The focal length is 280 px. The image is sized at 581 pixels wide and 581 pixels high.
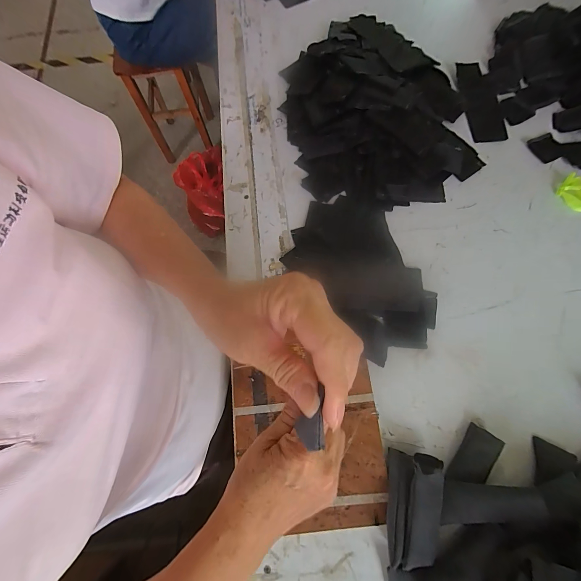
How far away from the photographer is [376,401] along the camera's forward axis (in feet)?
1.18

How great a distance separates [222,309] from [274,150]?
0.41 meters

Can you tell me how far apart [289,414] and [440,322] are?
27.7 cm

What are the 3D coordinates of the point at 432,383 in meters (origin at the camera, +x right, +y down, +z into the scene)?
(0.187, 0.122, 0.367)

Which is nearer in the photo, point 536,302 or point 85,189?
point 85,189

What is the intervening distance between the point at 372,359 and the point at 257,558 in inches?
9.29

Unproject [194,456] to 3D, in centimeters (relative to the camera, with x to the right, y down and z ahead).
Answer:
(-12.3, 21.2, 35.6)

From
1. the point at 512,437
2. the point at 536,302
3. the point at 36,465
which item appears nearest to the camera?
the point at 36,465

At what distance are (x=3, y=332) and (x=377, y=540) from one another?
40.5 cm

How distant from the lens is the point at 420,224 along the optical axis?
0.44 meters

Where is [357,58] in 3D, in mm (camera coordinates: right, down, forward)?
(117, -407, 489)

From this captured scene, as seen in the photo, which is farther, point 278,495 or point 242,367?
point 242,367

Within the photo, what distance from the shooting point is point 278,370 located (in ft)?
0.48

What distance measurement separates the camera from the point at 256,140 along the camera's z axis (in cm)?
49.6

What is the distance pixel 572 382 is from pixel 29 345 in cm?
55.7

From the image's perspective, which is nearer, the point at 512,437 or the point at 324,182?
the point at 512,437

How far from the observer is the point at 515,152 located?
0.47 meters

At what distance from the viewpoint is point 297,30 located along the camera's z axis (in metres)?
0.58

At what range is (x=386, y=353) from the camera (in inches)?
14.64

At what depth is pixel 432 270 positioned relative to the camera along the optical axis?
416 mm

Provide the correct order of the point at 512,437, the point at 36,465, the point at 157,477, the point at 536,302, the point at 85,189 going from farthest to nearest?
the point at 536,302 → the point at 512,437 → the point at 157,477 → the point at 85,189 → the point at 36,465

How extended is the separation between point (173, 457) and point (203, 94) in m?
1.63

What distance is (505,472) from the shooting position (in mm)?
343
